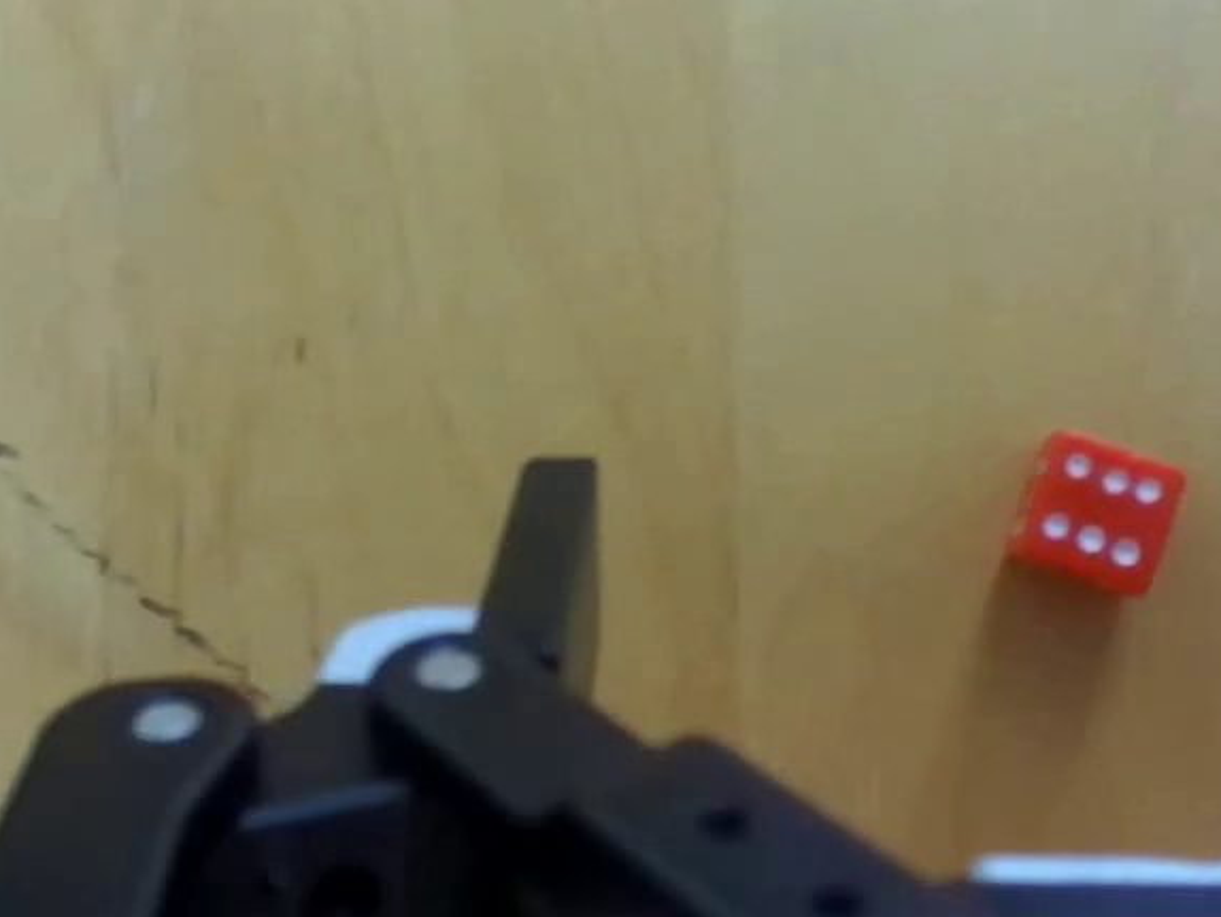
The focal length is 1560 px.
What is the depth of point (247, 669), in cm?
19.0
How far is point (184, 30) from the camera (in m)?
0.20
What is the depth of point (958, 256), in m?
0.19
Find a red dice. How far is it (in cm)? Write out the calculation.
Position in the image: (1094, 515)
Edge pixels: (1024, 489), (1169, 539)
Apparent size = √((1169 − 1024)² + (539 − 489)²) = 153 px
Actual size ≈ 1.7 cm
Depth = focal length × actual size ÷ apparent size = 1560 × 1.7 ÷ 153 = 17.3 cm
